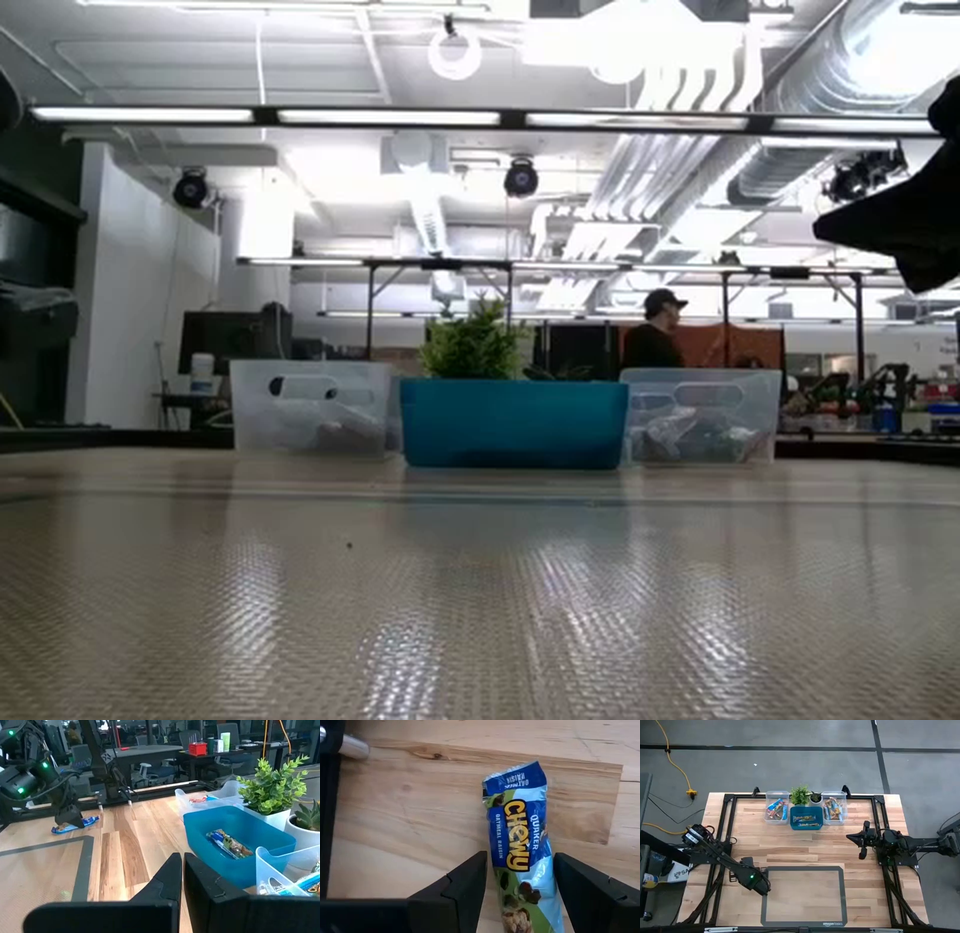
Gripper-to-blue Granola Bar @ <520, 848> alignment offset, please. Give it in cm.
Answer: left by 0.4; up by 1.4
